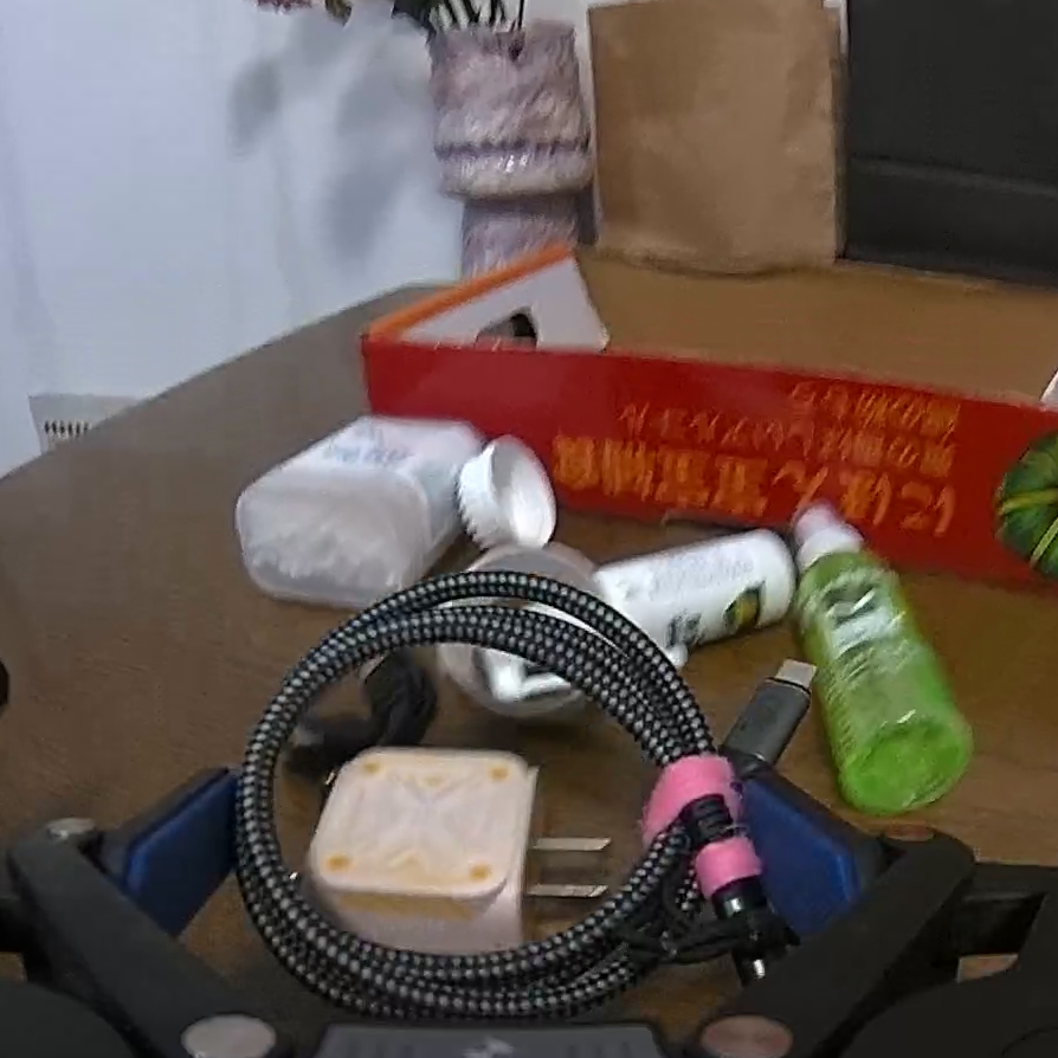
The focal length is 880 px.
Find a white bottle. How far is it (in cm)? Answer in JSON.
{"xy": [723, 587], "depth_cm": 25.6}
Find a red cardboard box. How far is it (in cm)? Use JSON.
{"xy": [993, 432], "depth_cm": 25.7}
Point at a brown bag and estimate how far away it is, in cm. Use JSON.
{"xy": [716, 90], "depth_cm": 60.3}
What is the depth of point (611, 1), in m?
0.651
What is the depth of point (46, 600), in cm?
33.3
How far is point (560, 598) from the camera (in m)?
0.159
